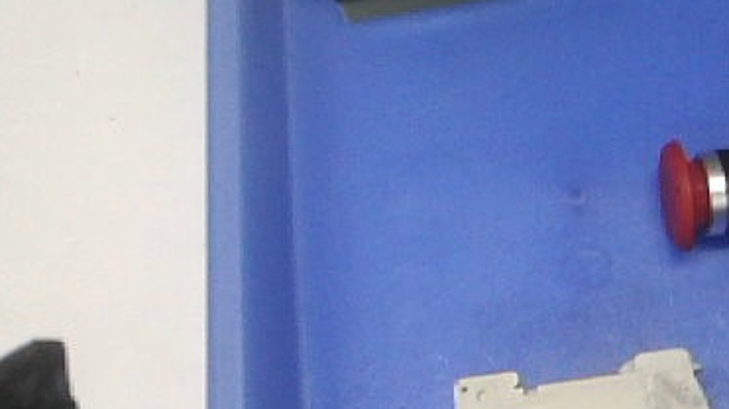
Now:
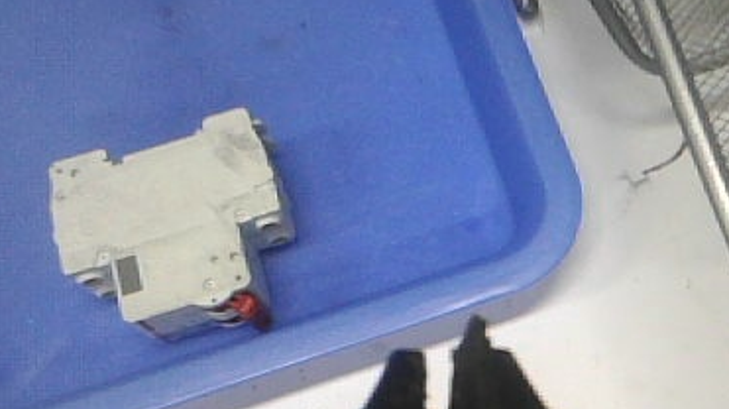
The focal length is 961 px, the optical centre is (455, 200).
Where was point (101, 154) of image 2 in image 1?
[512, 378]
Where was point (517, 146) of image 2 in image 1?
out of view
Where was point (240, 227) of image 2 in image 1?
out of view
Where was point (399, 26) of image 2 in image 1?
out of view
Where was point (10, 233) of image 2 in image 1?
out of view
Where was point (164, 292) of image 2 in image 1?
out of view
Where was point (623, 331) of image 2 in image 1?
out of view
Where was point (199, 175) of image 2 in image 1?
out of view
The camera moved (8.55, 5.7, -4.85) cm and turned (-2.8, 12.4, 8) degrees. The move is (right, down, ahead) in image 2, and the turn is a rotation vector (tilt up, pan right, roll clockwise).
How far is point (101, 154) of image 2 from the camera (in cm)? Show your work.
Same point in image 1: (512, 378)
Lens distortion: small
Without the rotation = (512, 378) rotated by (2.8, -12.4, -8) degrees = (325, 336)
Parallax in x = 325 − 101 = 224 px
Pixels from centre = 325 − 455 = -130 px
Depth = (focal length × move right − pixels from centre × move ahead) / parallax = (961 × 8.55 − (-130) × (-4.85)) / 224 = (8216.55 − 630.5) / 224 = 7586.05 / 224 = 33.9 cm
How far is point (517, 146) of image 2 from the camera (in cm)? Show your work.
Same point in image 1: out of view, so can't triangulate
Depth ≈ 35.5 cm
